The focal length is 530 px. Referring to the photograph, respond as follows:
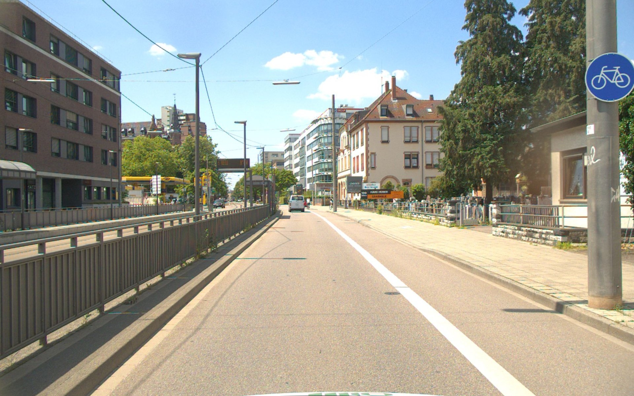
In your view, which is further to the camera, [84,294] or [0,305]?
[84,294]

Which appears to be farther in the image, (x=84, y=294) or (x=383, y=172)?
(x=383, y=172)

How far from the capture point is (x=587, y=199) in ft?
53.5

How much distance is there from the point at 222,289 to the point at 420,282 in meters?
3.55

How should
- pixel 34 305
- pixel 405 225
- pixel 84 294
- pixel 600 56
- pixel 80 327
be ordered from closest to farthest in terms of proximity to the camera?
pixel 34 305 < pixel 80 327 < pixel 84 294 < pixel 600 56 < pixel 405 225

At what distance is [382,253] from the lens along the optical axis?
15.0 metres

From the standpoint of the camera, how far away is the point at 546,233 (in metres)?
14.7

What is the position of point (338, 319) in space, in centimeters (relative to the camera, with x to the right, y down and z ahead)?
(20, 146, 656)

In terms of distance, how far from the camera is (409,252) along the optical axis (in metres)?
15.5

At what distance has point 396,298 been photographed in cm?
794

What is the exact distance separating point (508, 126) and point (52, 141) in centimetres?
4015

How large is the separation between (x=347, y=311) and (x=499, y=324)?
1925 mm

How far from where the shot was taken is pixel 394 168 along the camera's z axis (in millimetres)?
72475

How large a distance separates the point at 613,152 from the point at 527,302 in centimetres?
897

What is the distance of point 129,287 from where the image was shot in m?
7.50

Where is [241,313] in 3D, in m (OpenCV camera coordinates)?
(-1.04, 1.45, 6.82)

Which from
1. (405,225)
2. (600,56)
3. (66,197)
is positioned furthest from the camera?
(66,197)

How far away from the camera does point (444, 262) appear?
13.1 metres

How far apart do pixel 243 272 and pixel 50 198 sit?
1981 inches

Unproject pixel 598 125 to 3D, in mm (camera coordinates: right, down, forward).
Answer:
(7987, -1913, 15401)

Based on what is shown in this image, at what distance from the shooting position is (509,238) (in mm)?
17273

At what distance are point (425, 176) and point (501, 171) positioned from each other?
137 ft

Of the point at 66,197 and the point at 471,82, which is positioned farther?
the point at 66,197
